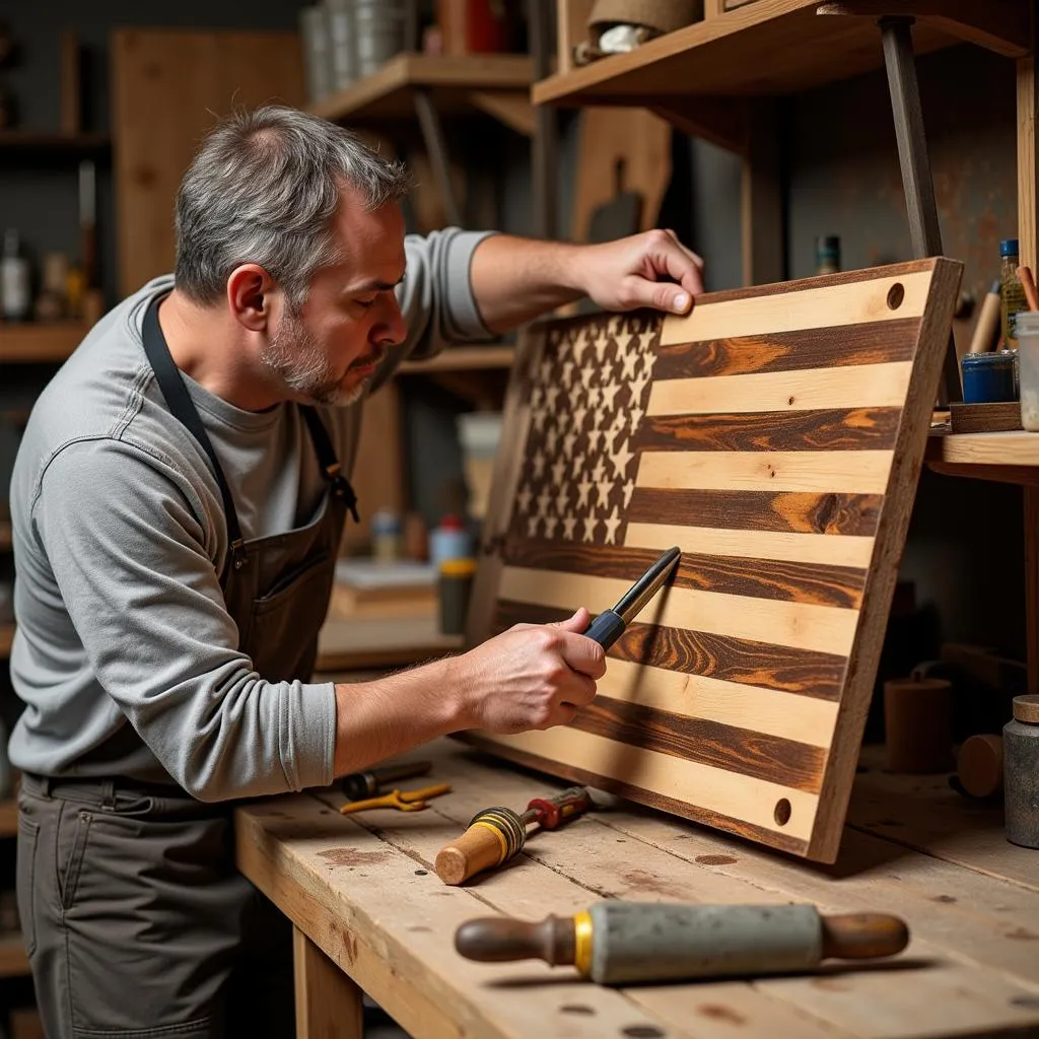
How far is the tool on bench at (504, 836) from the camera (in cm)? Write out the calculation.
Opposite edges: (442, 881), (584, 788)
Physical size ≈ 16.8 cm
Apparent size = √((584 − 442)² + (881 − 788)²) = 170 px
Focal length ≈ 1410 px
Distance = focal length × physical size ÷ apparent size = 1410 × 16.8 ÷ 170 = 139.3 cm
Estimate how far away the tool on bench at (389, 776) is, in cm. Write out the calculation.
Opposite edges: (341, 792), (432, 765)
Physical size ≈ 11.6 cm
Apparent size = √((432 − 341)² + (792 − 765)²) = 95 px
Distance = focal length × physical size ÷ apparent size = 1410 × 11.6 ÷ 95 = 172.2 cm
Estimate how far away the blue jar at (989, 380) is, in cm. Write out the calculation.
Opposite edges: (961, 377), (1016, 377)
Physical size ≈ 5.6 cm
Apparent size = 1016 − 961 = 55 px
Distance = focal length × physical size ÷ apparent size = 1410 × 5.6 ÷ 55 = 143.6 cm
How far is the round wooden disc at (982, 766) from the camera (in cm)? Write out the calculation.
Opposite edges: (979, 734), (979, 799)
Physical size ≈ 7.2 cm
Apparent size = 799 − 734 = 65 px
Distance = focal length × physical size ÷ apparent size = 1410 × 7.2 ÷ 65 = 156.2 cm
